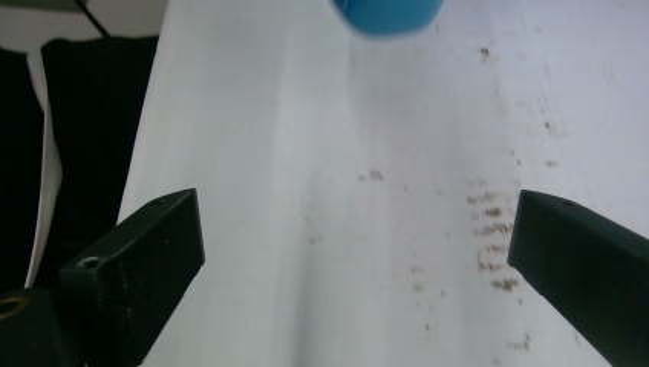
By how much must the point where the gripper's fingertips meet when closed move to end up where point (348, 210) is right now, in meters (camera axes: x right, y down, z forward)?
(0.007, 0.011, 0.102)

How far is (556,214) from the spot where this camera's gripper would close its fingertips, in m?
0.058

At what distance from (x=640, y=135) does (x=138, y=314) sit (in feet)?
1.084

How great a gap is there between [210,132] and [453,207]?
172 mm

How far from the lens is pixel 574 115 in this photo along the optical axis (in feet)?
0.814

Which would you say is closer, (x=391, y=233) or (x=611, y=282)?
(x=611, y=282)

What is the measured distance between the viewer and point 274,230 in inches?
8.16

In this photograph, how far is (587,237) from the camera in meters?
0.074

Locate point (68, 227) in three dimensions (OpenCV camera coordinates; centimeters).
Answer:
(-22.2, 3.8, 28.7)

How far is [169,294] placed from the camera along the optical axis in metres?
0.080

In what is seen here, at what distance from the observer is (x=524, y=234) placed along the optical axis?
94 mm

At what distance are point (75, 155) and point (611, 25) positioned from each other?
0.492 metres

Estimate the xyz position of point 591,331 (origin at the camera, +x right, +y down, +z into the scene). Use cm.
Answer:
(6.0, 3.3, 7.4)

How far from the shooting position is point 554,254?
0.084 metres

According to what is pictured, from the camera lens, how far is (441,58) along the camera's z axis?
26.2 cm

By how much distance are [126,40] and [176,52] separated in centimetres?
16.0

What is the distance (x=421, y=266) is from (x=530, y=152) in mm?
118

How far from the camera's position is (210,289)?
0.193 metres

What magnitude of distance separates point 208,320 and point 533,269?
0.542 feet

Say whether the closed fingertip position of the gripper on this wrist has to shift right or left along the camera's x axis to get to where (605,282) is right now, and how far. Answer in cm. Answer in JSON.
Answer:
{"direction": "right", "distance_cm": 5.1}

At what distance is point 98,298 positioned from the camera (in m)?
0.058

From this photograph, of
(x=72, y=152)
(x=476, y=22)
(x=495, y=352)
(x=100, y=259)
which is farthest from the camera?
(x=72, y=152)

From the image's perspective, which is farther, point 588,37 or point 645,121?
point 588,37

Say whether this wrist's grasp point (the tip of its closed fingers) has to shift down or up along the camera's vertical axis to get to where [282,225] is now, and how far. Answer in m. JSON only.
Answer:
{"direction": "down", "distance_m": 0.020}

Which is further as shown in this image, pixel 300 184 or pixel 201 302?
pixel 300 184

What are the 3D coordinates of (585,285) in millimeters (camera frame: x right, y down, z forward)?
(60, 23, 75)

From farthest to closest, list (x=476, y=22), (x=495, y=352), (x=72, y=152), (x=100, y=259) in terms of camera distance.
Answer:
(x=72, y=152) → (x=476, y=22) → (x=495, y=352) → (x=100, y=259)
